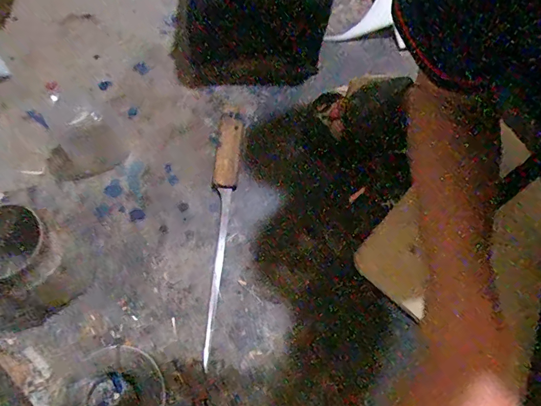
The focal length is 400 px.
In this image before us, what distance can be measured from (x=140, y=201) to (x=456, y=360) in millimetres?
433

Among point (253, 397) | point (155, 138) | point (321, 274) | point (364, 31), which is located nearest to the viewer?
point (253, 397)

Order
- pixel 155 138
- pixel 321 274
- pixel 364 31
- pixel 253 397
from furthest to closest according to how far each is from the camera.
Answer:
pixel 364 31
pixel 155 138
pixel 321 274
pixel 253 397

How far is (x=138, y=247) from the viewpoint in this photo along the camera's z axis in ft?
1.710

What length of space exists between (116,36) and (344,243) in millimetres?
465

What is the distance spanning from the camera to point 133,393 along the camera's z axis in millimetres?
447

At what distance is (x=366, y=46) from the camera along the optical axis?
670 millimetres

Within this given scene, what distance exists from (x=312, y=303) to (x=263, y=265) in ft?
0.261

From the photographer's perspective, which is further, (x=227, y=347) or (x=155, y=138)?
(x=155, y=138)

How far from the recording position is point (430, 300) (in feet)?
1.577

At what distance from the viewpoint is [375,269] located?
0.511m

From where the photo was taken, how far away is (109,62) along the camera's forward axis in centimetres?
66.3

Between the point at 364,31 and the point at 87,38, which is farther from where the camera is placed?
the point at 364,31

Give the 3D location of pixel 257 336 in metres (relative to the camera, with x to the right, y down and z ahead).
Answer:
(-0.016, 0.162, 0.486)

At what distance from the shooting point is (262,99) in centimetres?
63.2

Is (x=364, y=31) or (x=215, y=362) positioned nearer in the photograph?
(x=215, y=362)

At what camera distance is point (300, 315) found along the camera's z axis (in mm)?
496

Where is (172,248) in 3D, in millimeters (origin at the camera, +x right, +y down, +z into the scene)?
(-128, 59, 523)

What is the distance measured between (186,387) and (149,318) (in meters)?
0.093

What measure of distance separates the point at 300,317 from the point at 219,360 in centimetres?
11.0

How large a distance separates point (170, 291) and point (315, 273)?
0.614 ft

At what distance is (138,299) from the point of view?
1.632 feet

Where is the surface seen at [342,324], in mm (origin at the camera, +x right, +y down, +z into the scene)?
(88, 149, 492)
